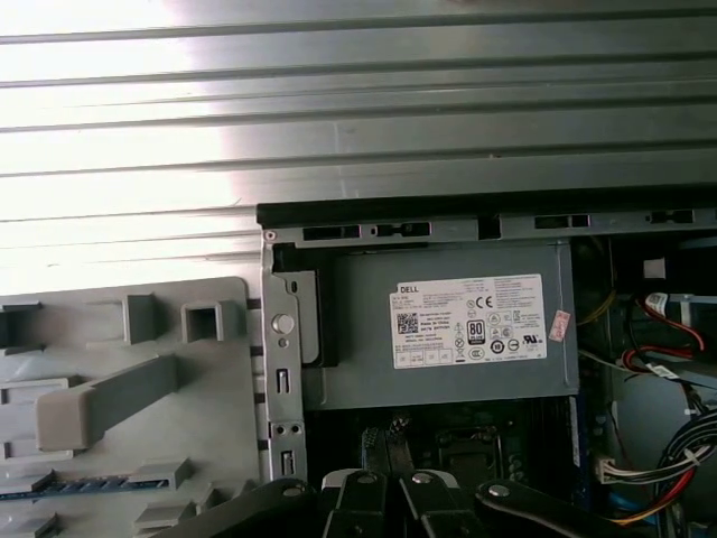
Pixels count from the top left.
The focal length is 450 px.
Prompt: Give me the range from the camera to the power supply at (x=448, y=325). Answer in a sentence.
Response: The scene depth at the power supply at (x=448, y=325) is 22.1 centimetres.

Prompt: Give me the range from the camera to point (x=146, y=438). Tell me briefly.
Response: The scene depth at point (x=146, y=438) is 36.4 centimetres.

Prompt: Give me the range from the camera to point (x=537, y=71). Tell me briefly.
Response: The scene depth at point (x=537, y=71) is 38.3 centimetres.

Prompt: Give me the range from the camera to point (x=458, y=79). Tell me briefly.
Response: The scene depth at point (x=458, y=79) is 38.3 centimetres.

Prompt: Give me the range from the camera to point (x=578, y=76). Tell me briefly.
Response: The scene depth at point (x=578, y=76) is 38.4 centimetres.

